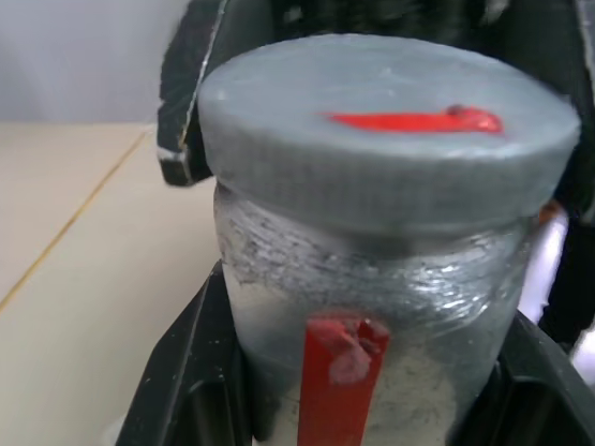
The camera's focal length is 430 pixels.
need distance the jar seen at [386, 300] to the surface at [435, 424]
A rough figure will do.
around 24 mm
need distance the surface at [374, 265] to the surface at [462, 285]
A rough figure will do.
around 12 mm
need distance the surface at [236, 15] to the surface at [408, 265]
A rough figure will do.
around 45 mm
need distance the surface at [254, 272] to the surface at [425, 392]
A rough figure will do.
around 28 mm
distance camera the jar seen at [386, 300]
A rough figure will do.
around 51 mm
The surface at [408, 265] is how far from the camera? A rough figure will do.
around 50 mm
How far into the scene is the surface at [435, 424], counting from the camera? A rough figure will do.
around 61 mm
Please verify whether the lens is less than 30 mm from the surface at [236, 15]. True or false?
false
